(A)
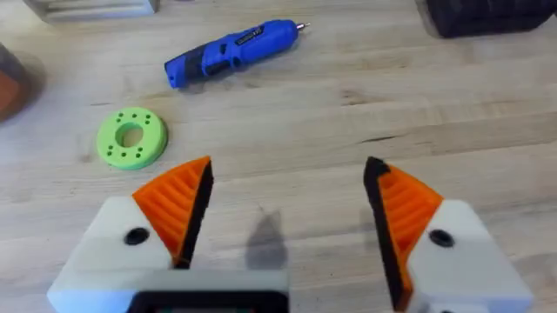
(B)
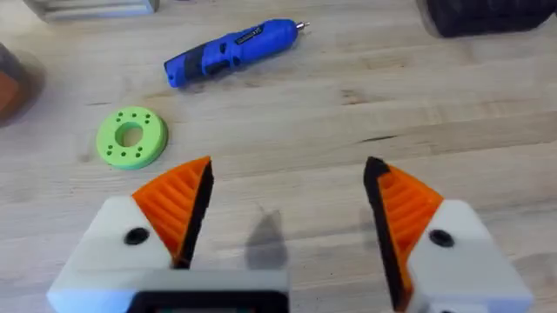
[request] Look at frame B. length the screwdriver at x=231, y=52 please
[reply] ~22.1 centimetres
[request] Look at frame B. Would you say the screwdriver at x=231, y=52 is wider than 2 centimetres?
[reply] Yes
